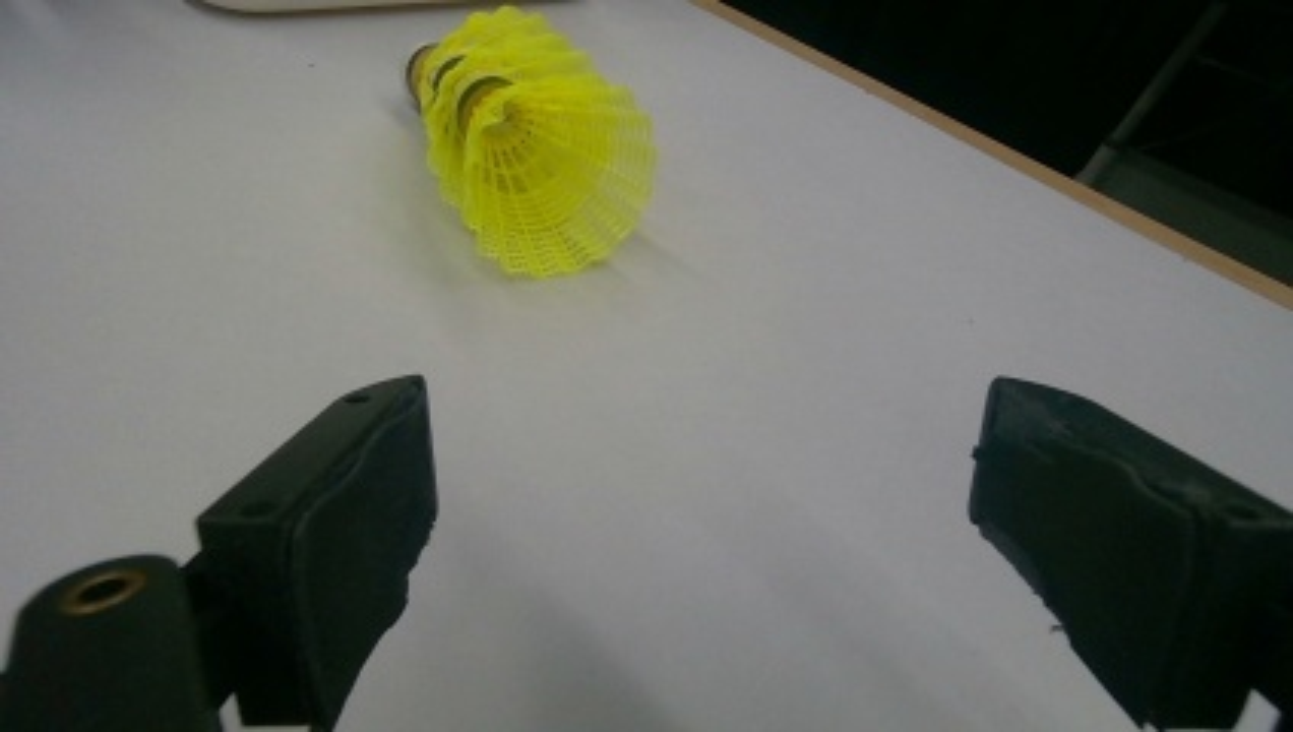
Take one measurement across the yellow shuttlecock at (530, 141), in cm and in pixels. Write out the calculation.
True size ~ 6.5 cm
Opposite edges: (445, 201), (611, 86)
Apparent size = sqrt((611 - 445)**2 + (201 - 86)**2) = 202 px
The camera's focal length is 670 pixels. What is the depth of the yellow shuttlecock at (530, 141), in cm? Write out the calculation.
Distance from the camera = focal length * true size / apparent size = 670 * 6.5 / 202 = 21.6 cm
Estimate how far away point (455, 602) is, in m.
0.136
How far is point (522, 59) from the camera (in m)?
0.210
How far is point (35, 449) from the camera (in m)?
0.139
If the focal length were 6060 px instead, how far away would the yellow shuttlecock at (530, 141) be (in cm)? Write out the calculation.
Distance from the camera = focal length * true size / apparent size = 6060 * 6.5 / 202 = 195.0 cm
